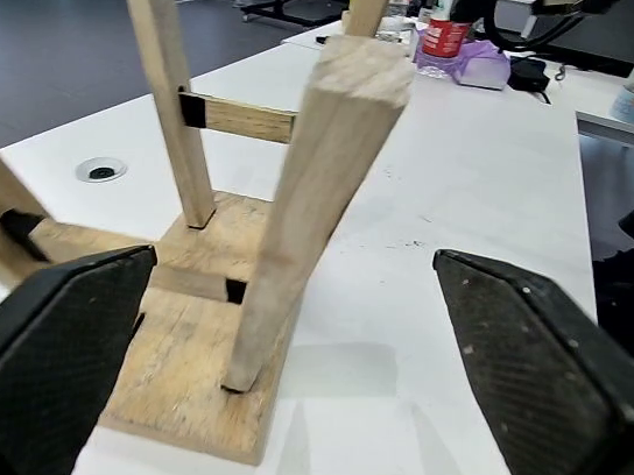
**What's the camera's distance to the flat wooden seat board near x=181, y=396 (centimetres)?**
21.7

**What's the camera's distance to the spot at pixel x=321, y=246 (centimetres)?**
11.0

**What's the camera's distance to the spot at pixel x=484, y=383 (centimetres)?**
7.5

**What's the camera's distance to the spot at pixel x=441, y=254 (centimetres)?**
9.7

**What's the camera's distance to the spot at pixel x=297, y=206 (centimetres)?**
9.8

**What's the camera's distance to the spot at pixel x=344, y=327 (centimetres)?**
29.8

